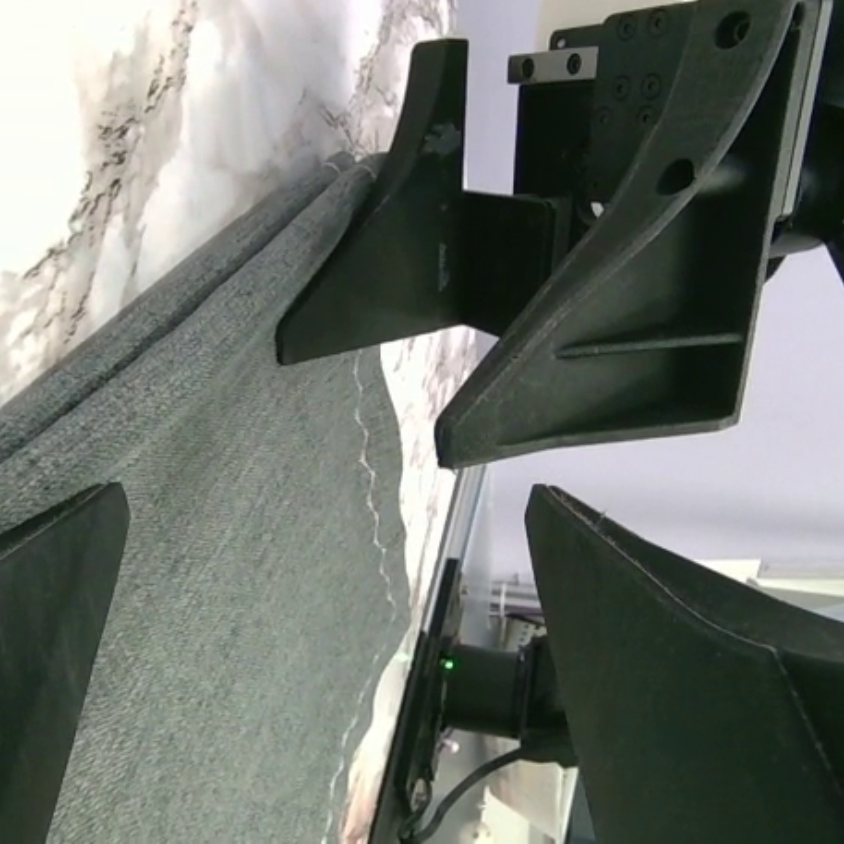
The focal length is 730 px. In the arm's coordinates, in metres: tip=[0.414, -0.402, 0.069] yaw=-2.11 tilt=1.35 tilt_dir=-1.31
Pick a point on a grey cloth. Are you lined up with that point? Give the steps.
Grey cloth: at (257, 626)
Where the gripper would land if lowered vertically: (134, 487)
Gap right in the image ≈ 0.069 m
Gap up in the image ≈ -0.060 m
Image right, in the arm's axes = (cos(yaw), sin(yaw)) = (cos(-2.11), sin(-2.11)) = (-0.513, -0.858)
Image up, in the arm's axes = (-sin(yaw), cos(yaw)) = (0.858, -0.513)
Move = gap right × image right + gap up × image up = 0.069 × (-0.513, -0.858) + (-0.060) × (0.858, -0.513) = (-0.087, -0.028) m
New position = tip + move = (0.414, -0.402) + (-0.087, -0.028) = (0.327, -0.430) m
Distance to move = √((-0.087)² + (-0.028)²) = 0.091 m
Lined up (within 0.02 m)? 0.091 ≥ 0.02, so no
